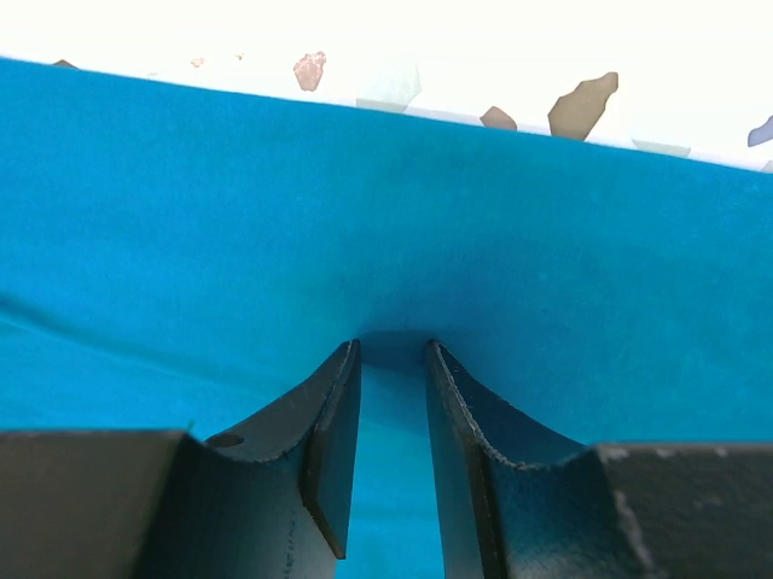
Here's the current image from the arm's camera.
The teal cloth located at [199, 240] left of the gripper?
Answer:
Yes
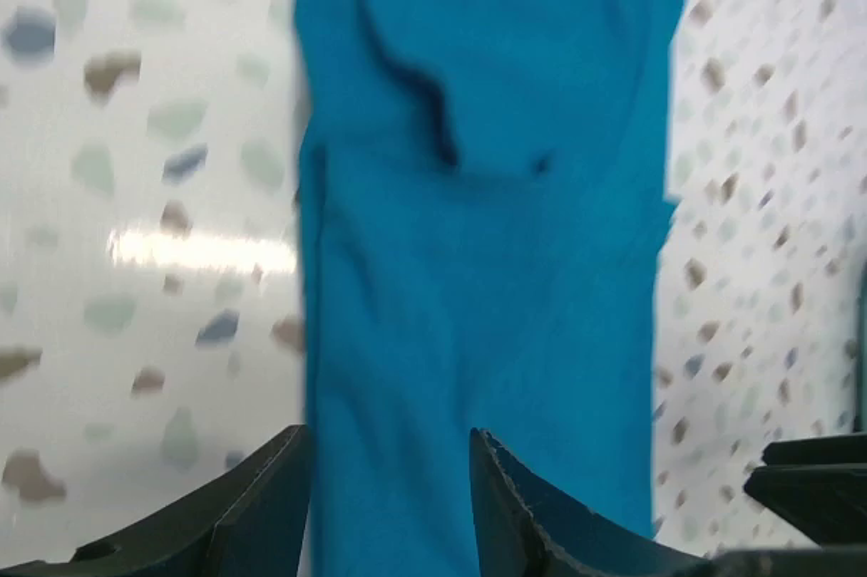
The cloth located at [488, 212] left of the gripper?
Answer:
No
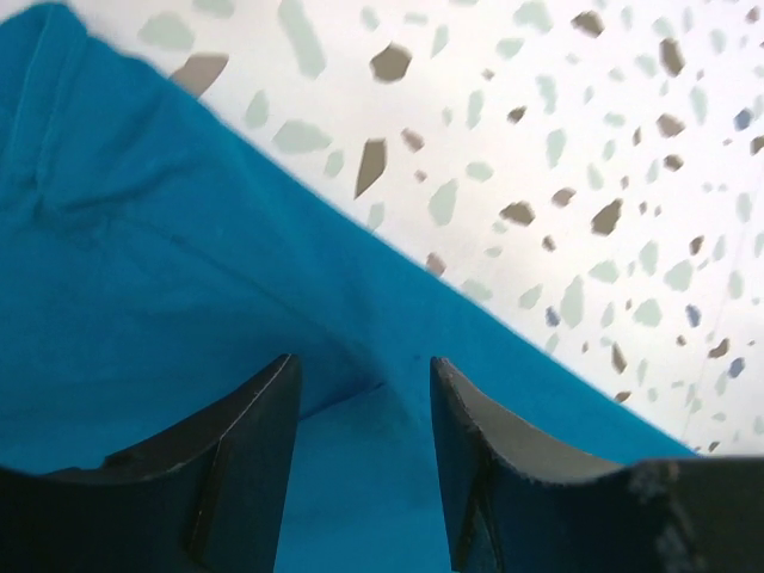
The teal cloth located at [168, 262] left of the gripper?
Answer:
Yes
